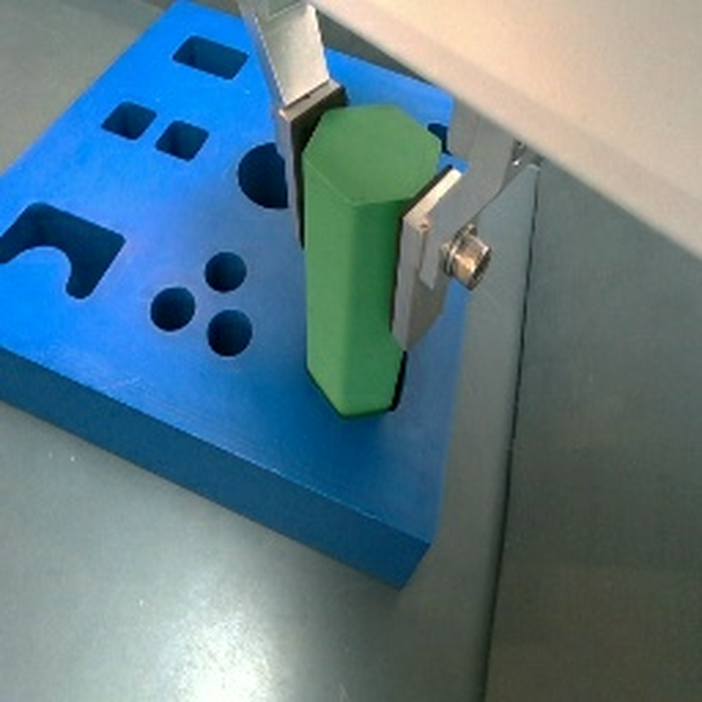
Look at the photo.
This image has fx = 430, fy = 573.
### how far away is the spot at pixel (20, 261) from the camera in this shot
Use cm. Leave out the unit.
19.0

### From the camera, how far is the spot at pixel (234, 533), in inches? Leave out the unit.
7.8

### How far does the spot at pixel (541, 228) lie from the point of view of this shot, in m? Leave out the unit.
0.300

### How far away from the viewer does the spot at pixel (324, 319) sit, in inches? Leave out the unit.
6.2

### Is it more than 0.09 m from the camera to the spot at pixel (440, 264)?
Yes

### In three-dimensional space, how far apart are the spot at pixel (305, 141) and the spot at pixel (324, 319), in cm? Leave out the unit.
4.7

